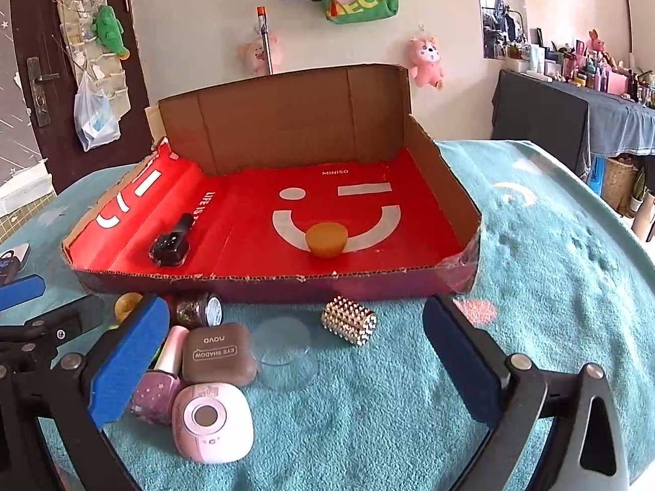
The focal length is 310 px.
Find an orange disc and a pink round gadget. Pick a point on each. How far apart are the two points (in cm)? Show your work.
Orange disc: pixel (325, 238), depth ≈ 26.5 cm
Pink round gadget: pixel (213, 429), depth ≈ 12.7 cm
Gap in the image plane ≈ 11.3 cm
Depth gap = 26.5 − 12.7 = 13.8 cm
Straight-line distance = √(gap in the image plane² + depth gap²) = √(11.3² + 13.8²) = 17.8 cm
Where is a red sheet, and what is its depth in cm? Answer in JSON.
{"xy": [253, 215], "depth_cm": 34.1}
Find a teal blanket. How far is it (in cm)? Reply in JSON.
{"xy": [353, 461], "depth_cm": 12.0}
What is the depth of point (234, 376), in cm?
16.5
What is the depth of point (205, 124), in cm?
42.8
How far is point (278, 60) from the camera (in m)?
1.267
